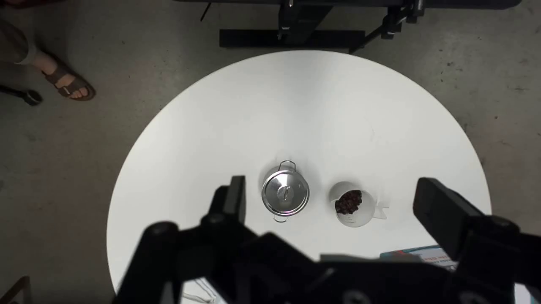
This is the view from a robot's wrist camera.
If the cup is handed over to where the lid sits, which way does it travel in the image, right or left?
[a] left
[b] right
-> a
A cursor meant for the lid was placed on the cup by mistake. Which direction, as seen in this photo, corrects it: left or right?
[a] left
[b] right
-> a
